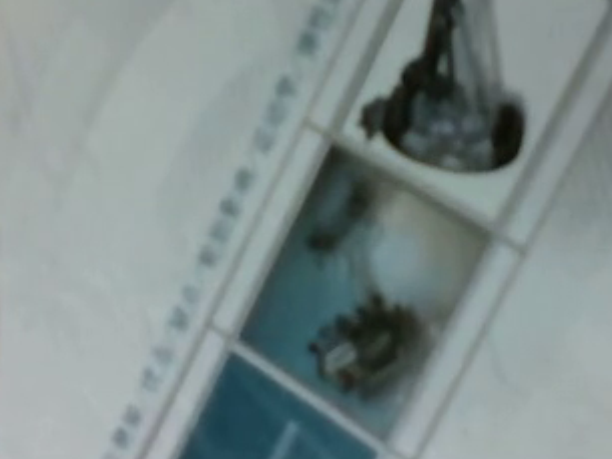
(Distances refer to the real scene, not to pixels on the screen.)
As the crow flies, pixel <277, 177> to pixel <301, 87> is 1 cm.
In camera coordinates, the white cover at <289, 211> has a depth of 14 cm.
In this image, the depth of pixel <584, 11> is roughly 13 cm.
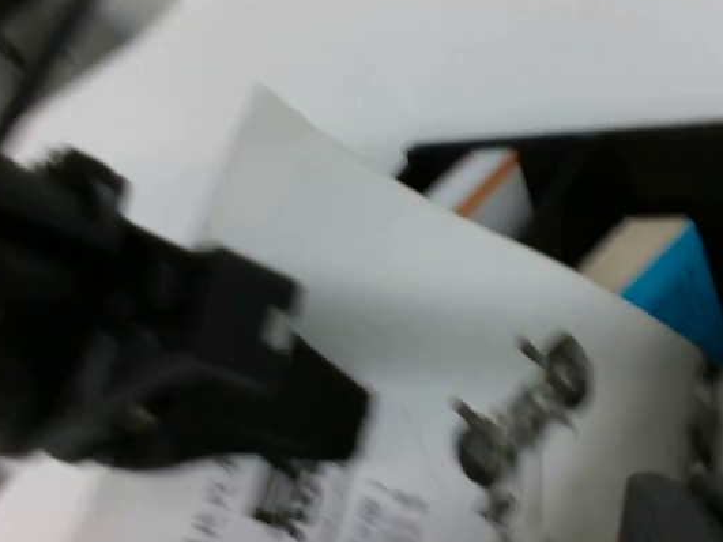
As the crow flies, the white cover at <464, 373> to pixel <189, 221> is 30 cm.
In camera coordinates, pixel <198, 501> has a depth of 20 cm.
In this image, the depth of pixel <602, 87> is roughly 35 cm.
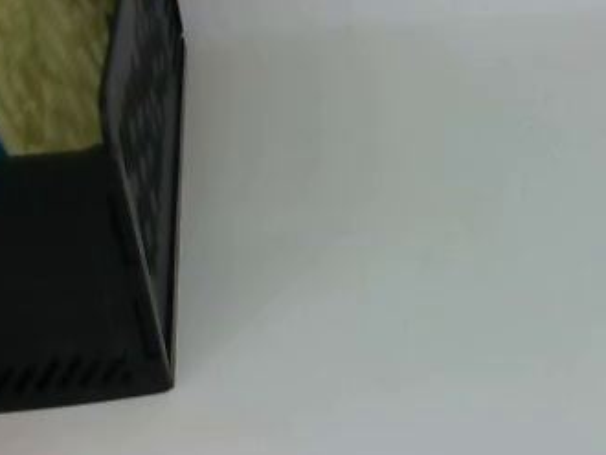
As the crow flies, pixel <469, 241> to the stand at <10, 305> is 16 cm.
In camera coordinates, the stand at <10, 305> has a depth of 33 cm.
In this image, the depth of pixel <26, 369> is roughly 35 cm.
